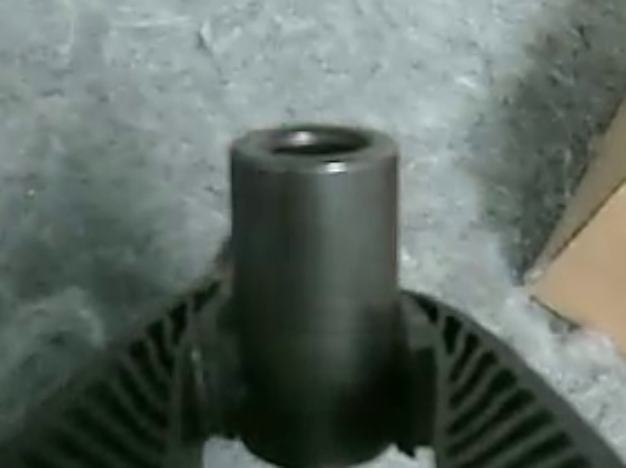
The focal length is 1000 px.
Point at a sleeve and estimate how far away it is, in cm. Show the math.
Position in the image: (315, 257)
Edge pixels: (227, 301), (399, 294)
Apparent size = √((399 - 227)² + (301 - 294)²) = 172 px
Real size ≈ 2.0 cm
Depth = focal length × real size / apparent size = 1000 × 2.0 / 172 = 11.6 cm
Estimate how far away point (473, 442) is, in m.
0.099
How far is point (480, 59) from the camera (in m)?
0.248
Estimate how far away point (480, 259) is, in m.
0.214
